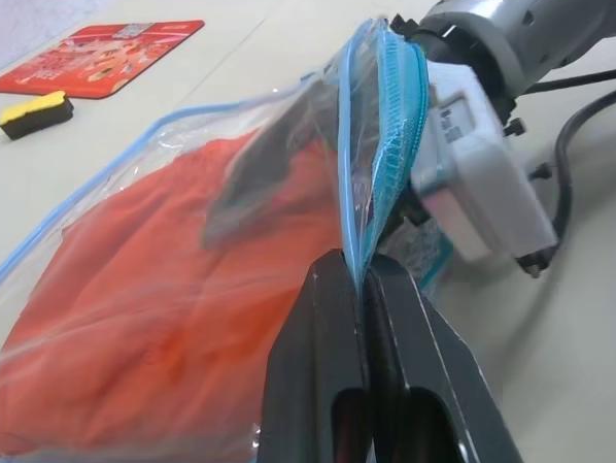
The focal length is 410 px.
[request] Estimate the distance between the camera and pixel (392, 52).
[reply] Approx. 0.110 m
[request] i need the depth for pixel (103, 67)
[reply] Approx. 0.500 m
[request] depth of pixel (132, 87)
[reply] Approx. 0.447 m
[request] How far does pixel (469, 24) sit from pixel (494, 305)?
[reply] Approx. 0.121 m
[request] the depth at pixel (469, 24)?
[reply] Approx. 0.170 m
[request] is pixel (494, 305) closer than 0.4 m to the camera
[reply] Yes
[request] distance camera pixel (460, 300)
[reply] Approx. 0.183 m
[request] Tell me the distance from the viewpoint to pixel (69, 282).
[reply] Approx. 0.194 m
